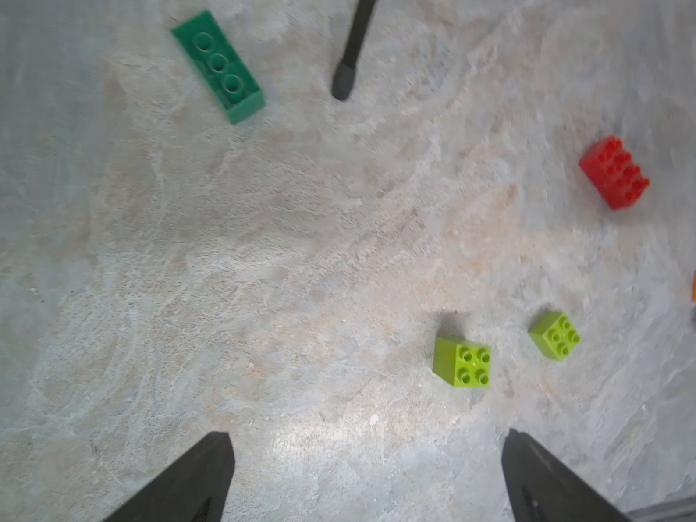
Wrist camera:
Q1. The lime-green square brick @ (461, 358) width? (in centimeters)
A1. 4.5 cm.

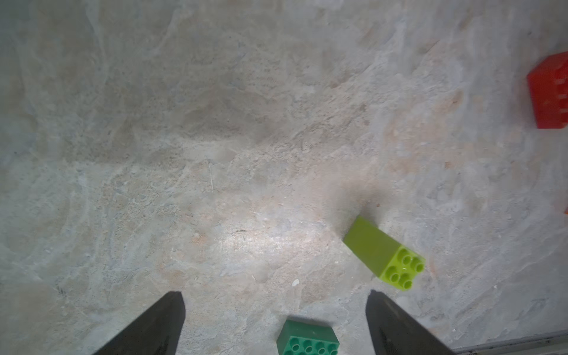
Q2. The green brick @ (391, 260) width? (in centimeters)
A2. 3.0 cm.

